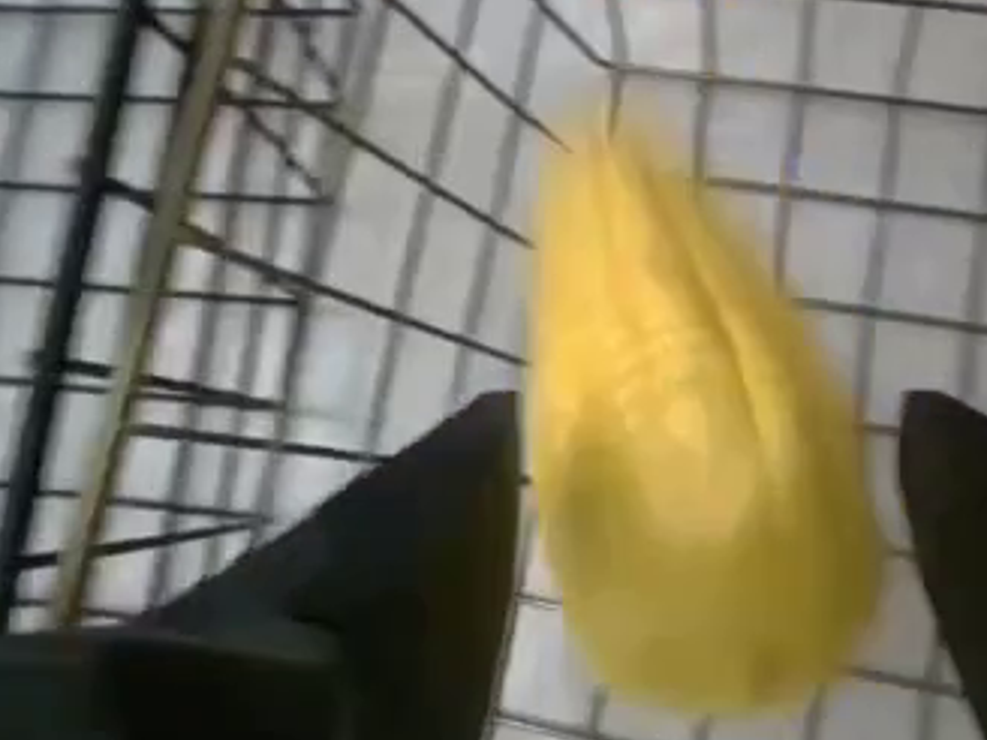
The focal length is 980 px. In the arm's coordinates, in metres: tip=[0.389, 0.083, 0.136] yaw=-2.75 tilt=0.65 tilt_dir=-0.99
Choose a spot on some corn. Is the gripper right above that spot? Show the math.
Corn: pixel (684, 443)
Spot straight below the gripper: (725, 468)
Error right in the picture: about -0.007 m
Error up in the picture: about 0.004 m
Picture right, in the arm's axes = (cos(yaw), sin(yaw)) = (cos(-2.75), sin(-2.75)) = (-0.924, -0.382)
Picture up, in the arm's axes = (-sin(yaw), cos(yaw)) = (0.382, -0.924)
Move = error right * picture right + error up * picture up = -0.007 * (-0.924, -0.382) + 0.004 * (0.382, -0.924) = (0.008, -0.001) m
Goal = tip + move = (0.389, 0.083) + (0.008, -0.001) = (0.397, 0.082) m
Distance to move = sqrt(0.008^2 + (-0.001)^2) = 0.008 m
Lined up (within 0.02 m)? 0.008 < 0.02, so yes
